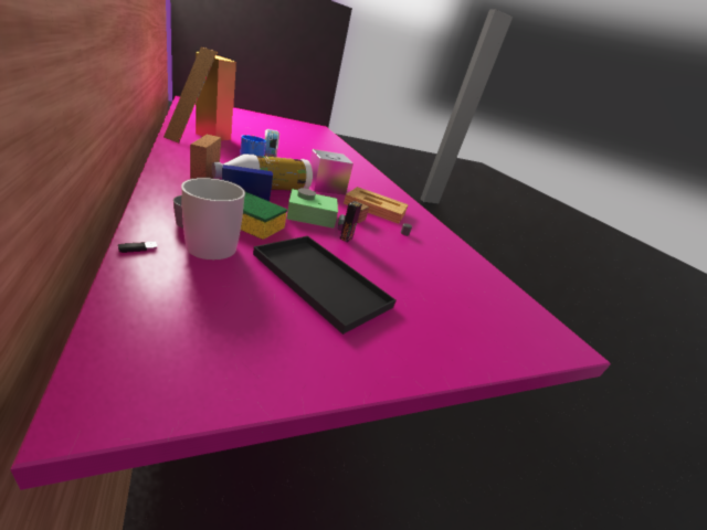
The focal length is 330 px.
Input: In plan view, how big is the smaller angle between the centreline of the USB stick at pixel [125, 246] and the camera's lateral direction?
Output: 35 degrees
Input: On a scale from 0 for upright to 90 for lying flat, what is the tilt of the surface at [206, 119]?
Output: 0 degrees
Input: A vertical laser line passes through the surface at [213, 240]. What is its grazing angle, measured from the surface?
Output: 4 degrees
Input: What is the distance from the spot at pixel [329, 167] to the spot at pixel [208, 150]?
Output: 261 millimeters
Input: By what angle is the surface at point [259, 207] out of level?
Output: 0 degrees
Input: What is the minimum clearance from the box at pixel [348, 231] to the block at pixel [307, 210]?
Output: 30 millimeters
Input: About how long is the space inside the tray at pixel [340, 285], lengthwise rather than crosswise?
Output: 190 millimeters
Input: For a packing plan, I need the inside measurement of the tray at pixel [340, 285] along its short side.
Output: 98 millimeters
